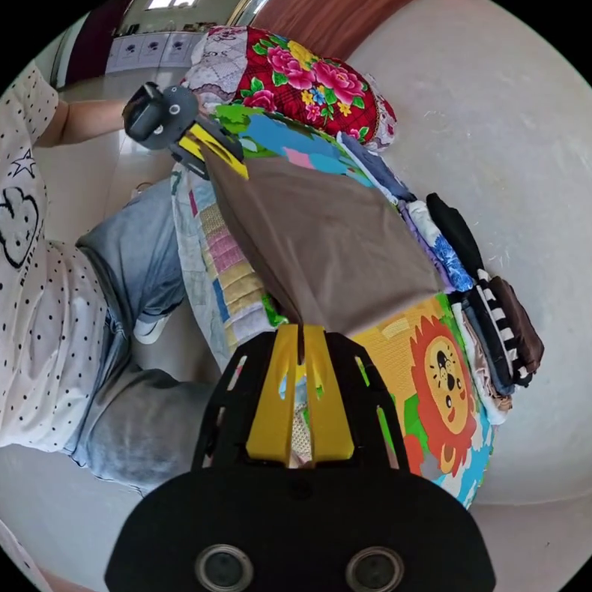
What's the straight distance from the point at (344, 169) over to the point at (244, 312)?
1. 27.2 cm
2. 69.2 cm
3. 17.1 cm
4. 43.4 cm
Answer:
2
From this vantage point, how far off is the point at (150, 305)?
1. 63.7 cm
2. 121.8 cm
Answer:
1
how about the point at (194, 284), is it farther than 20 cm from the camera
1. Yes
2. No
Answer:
1
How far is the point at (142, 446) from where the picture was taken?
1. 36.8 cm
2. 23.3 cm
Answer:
2
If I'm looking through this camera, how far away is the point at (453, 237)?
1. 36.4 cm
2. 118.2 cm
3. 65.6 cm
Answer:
3
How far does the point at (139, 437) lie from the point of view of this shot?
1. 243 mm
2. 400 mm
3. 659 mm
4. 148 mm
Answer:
1
